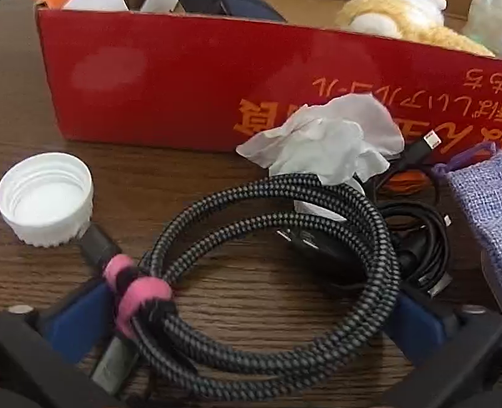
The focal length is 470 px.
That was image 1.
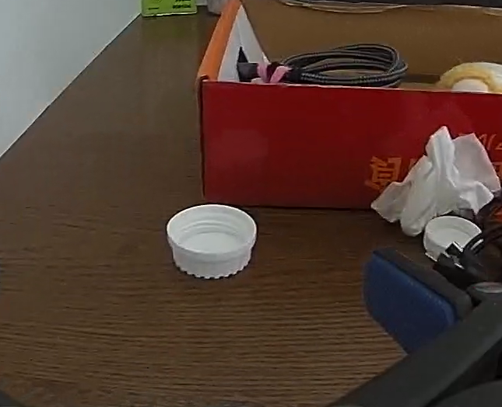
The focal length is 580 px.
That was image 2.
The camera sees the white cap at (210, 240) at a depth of 27 centimetres.
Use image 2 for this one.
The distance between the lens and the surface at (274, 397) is 21 centimetres.
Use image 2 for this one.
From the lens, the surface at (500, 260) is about 26 centimetres away.
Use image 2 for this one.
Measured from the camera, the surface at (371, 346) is 23 centimetres away.
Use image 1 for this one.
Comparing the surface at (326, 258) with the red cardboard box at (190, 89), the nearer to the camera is the surface at (326, 258).
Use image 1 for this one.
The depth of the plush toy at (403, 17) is 21 centimetres.
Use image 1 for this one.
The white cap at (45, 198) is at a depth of 17 centimetres.
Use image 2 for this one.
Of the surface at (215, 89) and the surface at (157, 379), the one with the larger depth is the surface at (215, 89).
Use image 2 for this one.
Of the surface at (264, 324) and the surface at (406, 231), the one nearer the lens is the surface at (264, 324).
